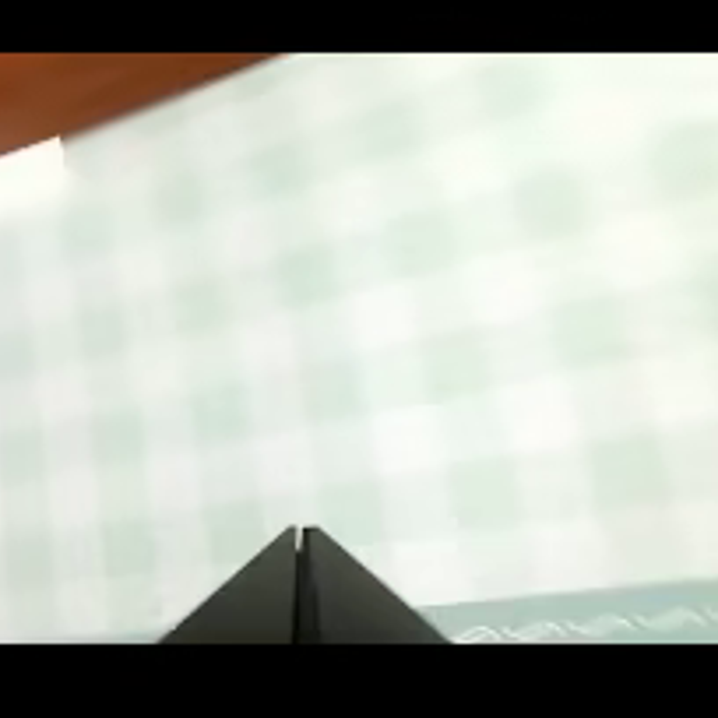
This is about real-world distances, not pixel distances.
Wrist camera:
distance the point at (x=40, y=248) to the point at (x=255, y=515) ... 255 mm.
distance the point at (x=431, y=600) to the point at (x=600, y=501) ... 109 mm.
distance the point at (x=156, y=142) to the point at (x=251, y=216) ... 95 mm.
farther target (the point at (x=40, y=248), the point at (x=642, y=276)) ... The point at (x=40, y=248).
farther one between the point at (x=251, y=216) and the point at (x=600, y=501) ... The point at (x=251, y=216).
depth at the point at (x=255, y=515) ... 499 mm.
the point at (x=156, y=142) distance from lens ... 566 mm.
